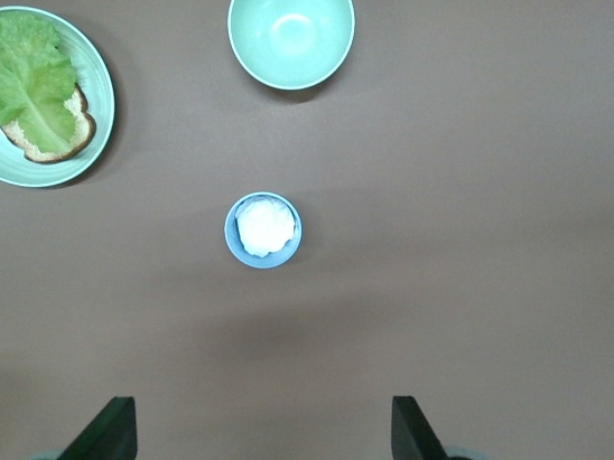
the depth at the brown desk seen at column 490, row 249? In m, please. 0.56 m.
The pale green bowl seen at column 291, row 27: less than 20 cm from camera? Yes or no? No.
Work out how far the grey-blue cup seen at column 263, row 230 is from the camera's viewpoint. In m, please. 0.52 m.
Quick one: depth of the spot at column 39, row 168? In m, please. 0.51 m.
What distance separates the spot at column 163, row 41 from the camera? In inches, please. 20 in.
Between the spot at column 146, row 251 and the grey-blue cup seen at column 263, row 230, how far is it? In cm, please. 16 cm.
